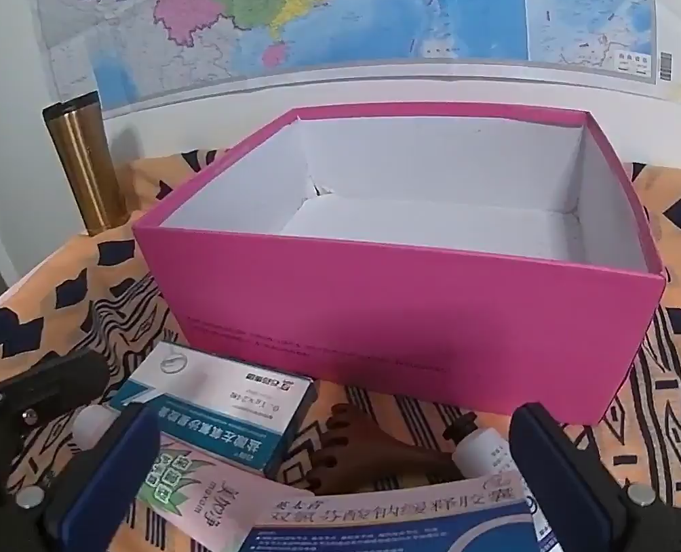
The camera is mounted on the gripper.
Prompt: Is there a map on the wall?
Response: Yes, a colourful map hangs on the wall.

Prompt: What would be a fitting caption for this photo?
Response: An empty open box waits on a patterned cloth with packages and tubes lying in front of it.

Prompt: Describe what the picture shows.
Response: A gripper faces a bright pink open box on an orange and black patterned cloth, with medicine boxes, tubes and a brown wooden object in front and a gold tumbler to the left.

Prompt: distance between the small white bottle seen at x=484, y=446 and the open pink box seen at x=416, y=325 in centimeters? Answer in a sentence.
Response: The Euclidean distance from the small white bottle seen at x=484, y=446 to the open pink box seen at x=416, y=325 measures 6.5 cm.

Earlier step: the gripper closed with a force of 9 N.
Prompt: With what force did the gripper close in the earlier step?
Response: The gripper closed with a force of 9 N.

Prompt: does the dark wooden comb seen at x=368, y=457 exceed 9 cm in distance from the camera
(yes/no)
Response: Yes

